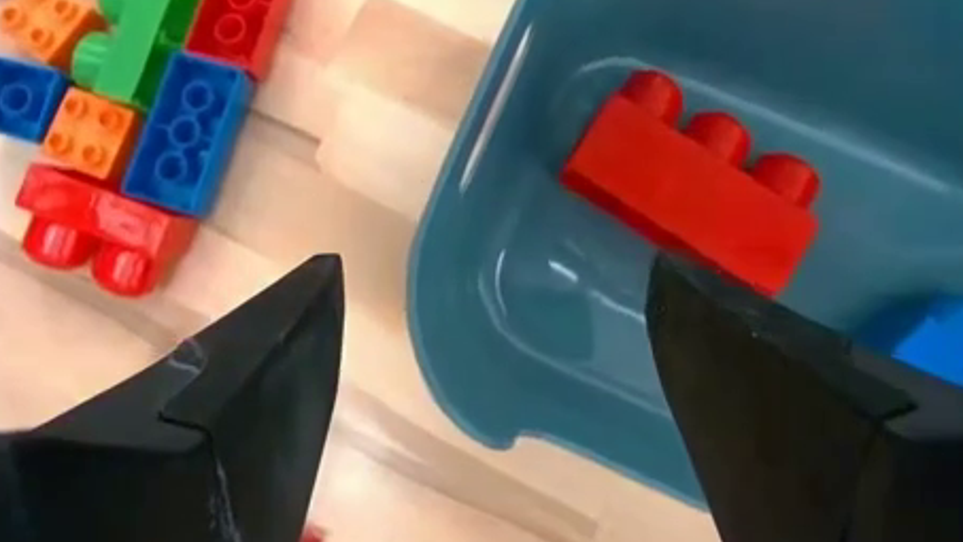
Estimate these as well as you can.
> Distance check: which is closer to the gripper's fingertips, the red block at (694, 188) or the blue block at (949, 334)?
red block
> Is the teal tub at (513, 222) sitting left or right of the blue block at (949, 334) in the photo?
left
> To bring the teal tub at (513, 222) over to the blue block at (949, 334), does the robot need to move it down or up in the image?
down
